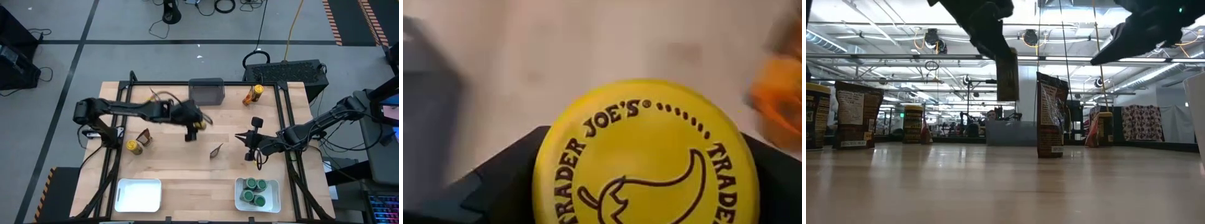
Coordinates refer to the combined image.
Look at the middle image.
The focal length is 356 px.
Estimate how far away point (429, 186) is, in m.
0.30
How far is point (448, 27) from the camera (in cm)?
37.0
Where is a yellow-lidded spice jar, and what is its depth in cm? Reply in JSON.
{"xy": [647, 180], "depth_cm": 7.2}
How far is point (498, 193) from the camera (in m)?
0.06
